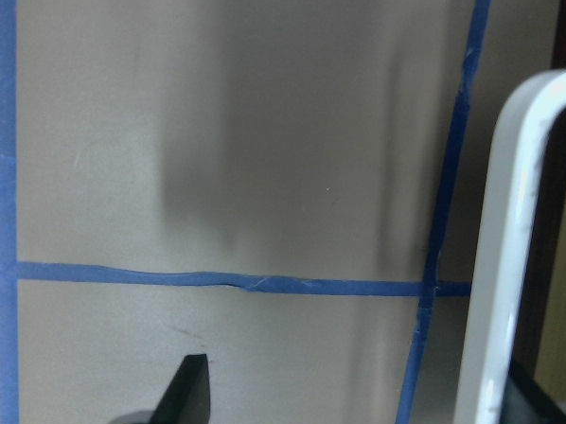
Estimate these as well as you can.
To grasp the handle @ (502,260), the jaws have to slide right.
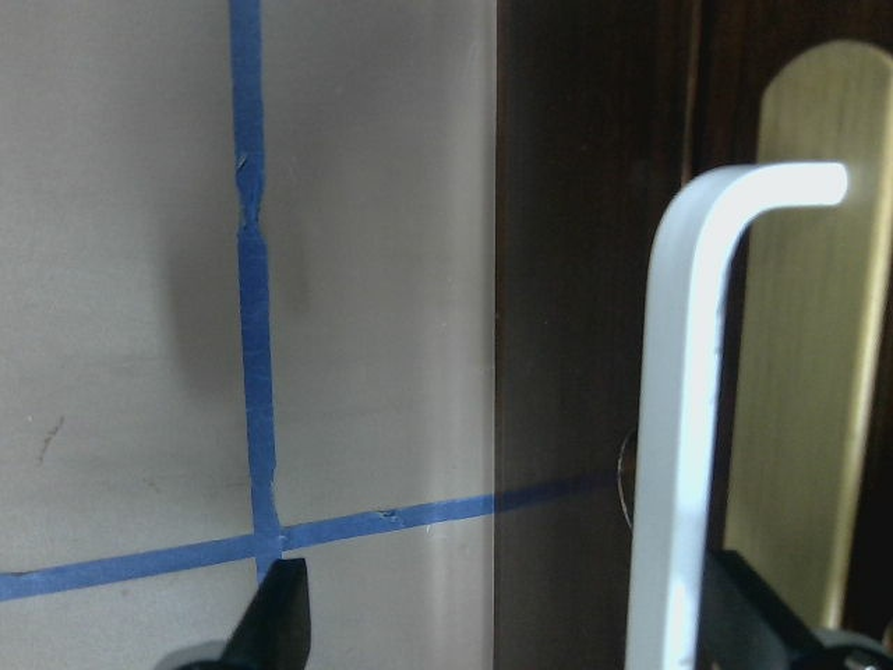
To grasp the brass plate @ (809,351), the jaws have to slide right.
